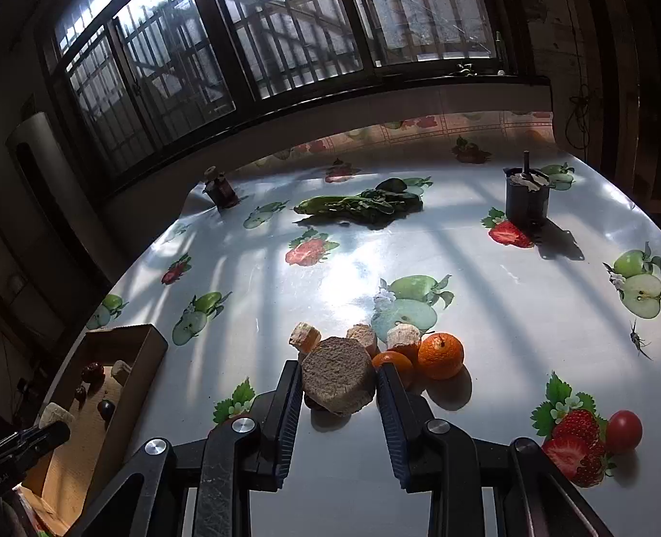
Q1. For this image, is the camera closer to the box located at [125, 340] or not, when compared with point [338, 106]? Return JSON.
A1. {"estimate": true}

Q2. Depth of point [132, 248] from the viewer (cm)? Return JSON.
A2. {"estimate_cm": 180}

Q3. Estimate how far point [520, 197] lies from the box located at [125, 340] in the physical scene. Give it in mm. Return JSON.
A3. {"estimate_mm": 544}

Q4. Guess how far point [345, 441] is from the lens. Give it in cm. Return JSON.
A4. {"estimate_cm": 19}

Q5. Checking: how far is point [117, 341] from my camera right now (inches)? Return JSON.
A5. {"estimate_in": 13}

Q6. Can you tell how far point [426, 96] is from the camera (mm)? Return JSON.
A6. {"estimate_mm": 990}

